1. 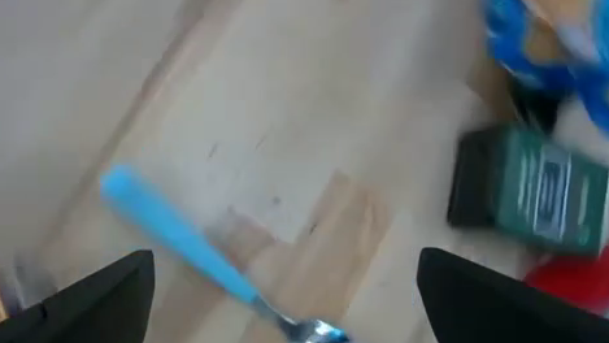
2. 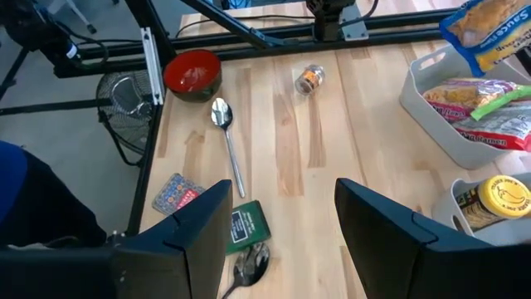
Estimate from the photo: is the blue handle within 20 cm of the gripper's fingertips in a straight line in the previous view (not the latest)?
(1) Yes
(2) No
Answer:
1
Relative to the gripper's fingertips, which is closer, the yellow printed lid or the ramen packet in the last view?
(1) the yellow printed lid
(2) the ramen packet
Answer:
1
